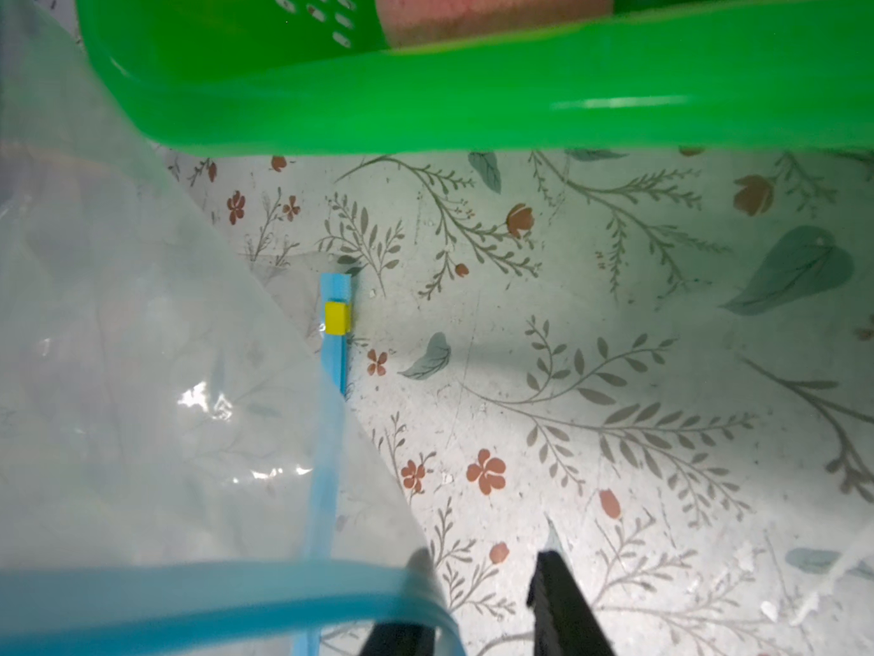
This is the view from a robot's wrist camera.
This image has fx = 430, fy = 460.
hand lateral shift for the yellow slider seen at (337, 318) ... left: 0.07 m
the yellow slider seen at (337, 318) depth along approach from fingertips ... 0.12 m
